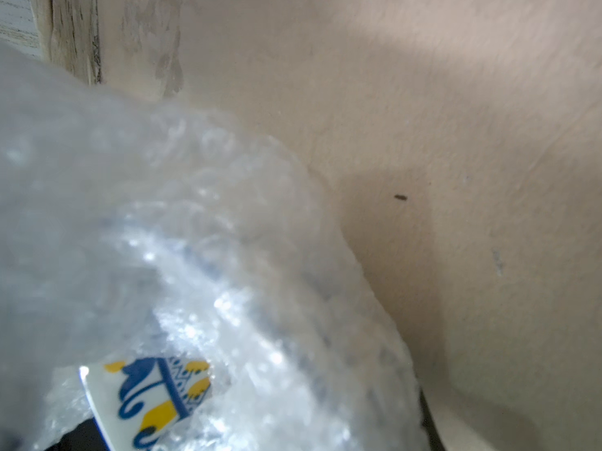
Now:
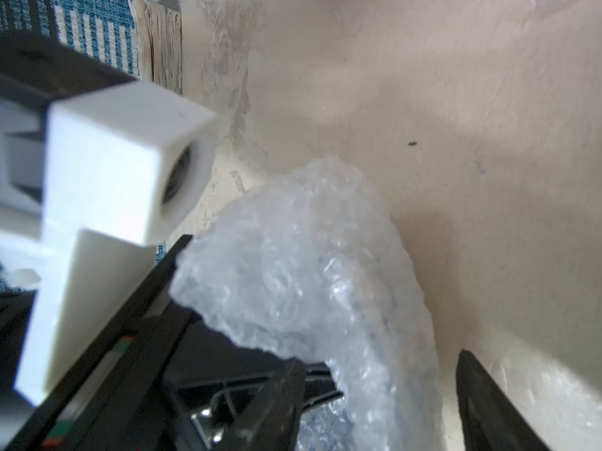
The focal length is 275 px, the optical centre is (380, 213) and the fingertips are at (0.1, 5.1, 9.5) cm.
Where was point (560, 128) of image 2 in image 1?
out of view
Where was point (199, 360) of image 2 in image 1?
out of view
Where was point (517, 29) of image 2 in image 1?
[587, 72]
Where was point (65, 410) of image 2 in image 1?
out of view
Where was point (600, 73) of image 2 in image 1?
out of view
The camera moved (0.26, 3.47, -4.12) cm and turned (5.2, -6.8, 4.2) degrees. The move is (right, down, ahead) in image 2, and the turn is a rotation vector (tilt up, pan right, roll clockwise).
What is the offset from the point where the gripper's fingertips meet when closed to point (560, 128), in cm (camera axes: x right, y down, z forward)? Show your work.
Same point in image 1: out of view, so can't triangulate
Depth: about 9.6 cm
Right of the camera: about 6.3 cm
Down from the camera: about -2.8 cm
From the fingertips = (right, down, depth) - fingertips = (6.3, -2.8, 9.6) - (0.1, 5.1, 9.5) = (6.2, -7.9, 0.1) cm
Between the fingers? no
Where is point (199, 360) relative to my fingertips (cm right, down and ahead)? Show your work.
Same point in image 1: out of view, so can't triangulate
Depth: about 9.7 cm
Right of the camera: about -6.4 cm
Down from the camera: about 4.9 cm
From the fingertips = (right, down, depth) - fingertips = (-6.4, 4.9, 9.7) - (0.1, 5.1, 9.5) = (-6.5, -0.2, 0.2) cm
Between the fingers? no
